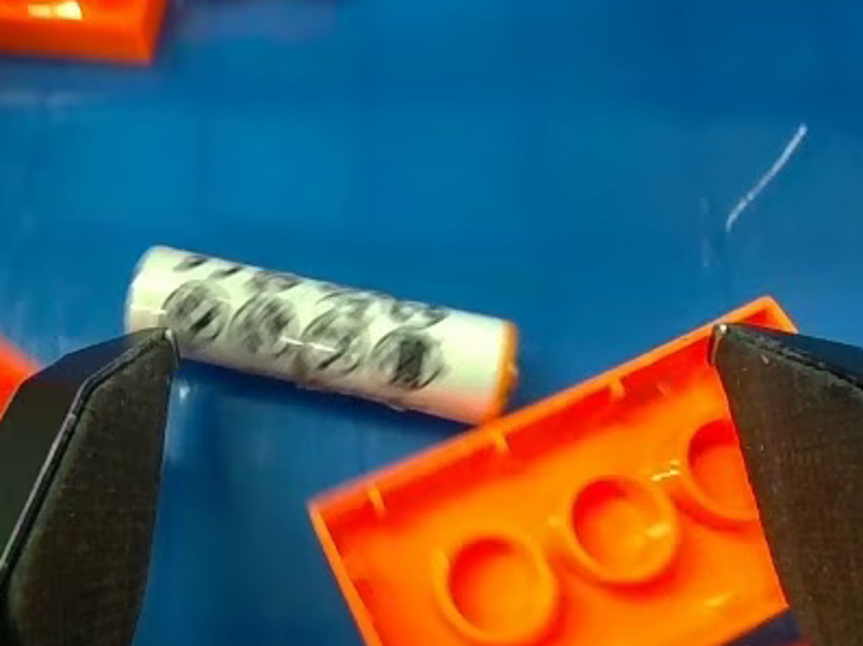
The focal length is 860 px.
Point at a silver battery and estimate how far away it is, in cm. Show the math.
Position in the image: (317, 337)
Endpoints: (128, 295), (512, 377)
Apparent span = √((512 - 128)² + (377 - 295)²) = 393 px
True span ≈ 5.0 cm
Depth = focal length × true span / apparent span = 860 × 5.0 / 393 = 10.9 cm
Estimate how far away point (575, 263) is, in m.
0.123
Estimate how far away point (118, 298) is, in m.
0.122
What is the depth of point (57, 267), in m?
0.124
